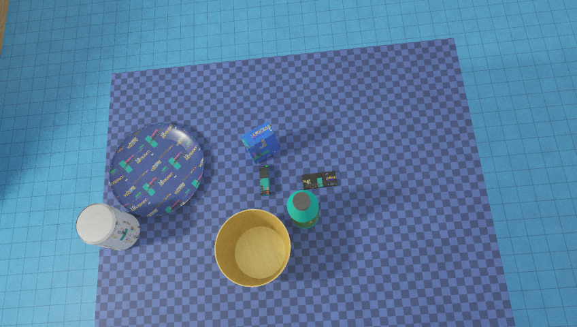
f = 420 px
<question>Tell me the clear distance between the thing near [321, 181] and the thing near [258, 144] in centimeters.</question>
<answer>7 cm</answer>
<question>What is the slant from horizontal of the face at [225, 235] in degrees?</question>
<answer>82 degrees</answer>
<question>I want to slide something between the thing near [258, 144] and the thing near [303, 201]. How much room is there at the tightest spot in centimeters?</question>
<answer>11 cm</answer>
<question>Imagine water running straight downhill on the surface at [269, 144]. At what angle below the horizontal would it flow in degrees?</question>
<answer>90 degrees</answer>
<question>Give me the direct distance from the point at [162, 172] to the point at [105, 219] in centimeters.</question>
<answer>17 cm</answer>
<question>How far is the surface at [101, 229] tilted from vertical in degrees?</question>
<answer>90 degrees</answer>
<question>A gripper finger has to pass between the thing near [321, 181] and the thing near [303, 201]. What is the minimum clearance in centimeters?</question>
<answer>2 cm</answer>
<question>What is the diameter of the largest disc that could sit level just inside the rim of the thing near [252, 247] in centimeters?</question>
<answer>13 cm</answer>
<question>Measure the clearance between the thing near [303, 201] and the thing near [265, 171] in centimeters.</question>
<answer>5 cm</answer>
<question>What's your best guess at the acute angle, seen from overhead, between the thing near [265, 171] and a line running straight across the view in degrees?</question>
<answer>86 degrees</answer>
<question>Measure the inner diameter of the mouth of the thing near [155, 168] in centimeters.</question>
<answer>20 cm</answer>
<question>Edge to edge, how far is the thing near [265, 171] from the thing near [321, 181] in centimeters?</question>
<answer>7 cm</answer>
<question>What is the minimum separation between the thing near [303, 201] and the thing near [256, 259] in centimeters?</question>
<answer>2 cm</answer>
